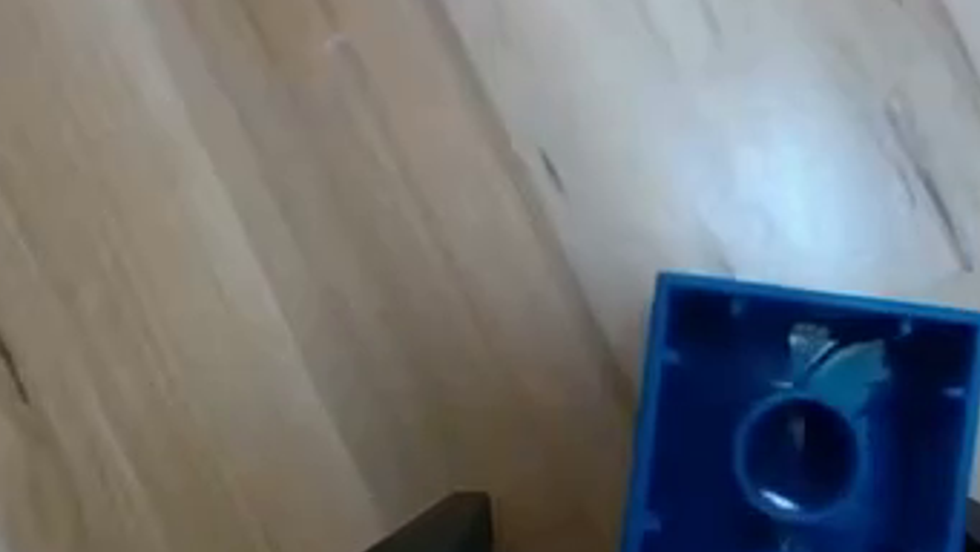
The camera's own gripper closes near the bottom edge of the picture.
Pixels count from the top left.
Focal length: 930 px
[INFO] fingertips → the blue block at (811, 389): 0.031 m
